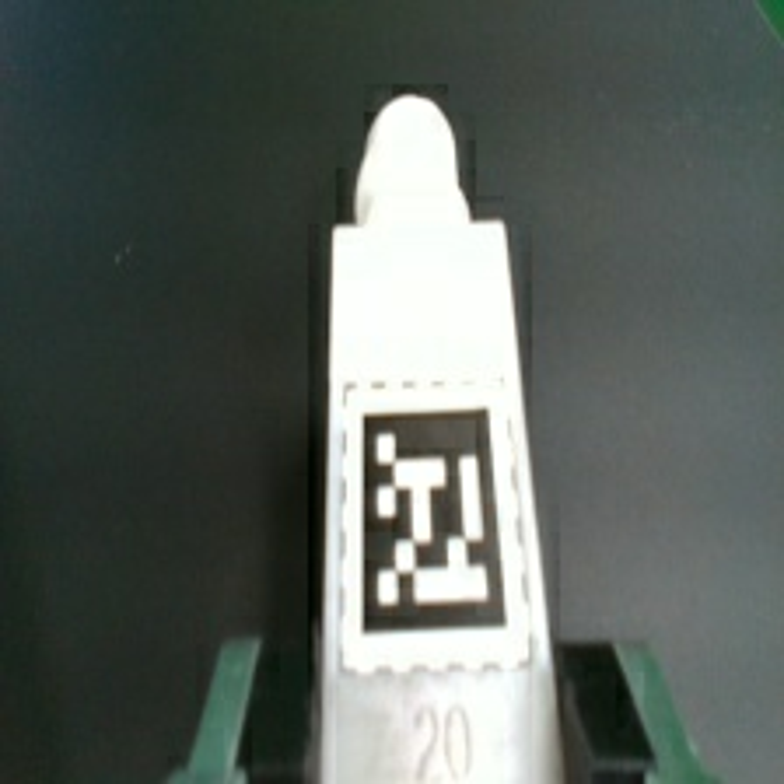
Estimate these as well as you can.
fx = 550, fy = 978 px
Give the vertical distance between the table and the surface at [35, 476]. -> 0.0 cm
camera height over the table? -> 10.2 cm
